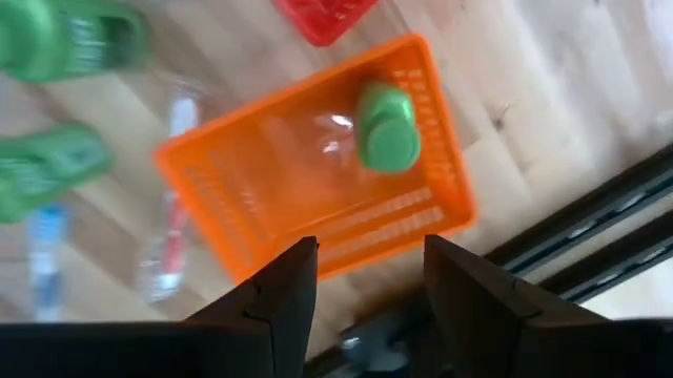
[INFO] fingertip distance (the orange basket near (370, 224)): 131 millimetres
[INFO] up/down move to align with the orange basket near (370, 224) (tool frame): down: 51 millimetres
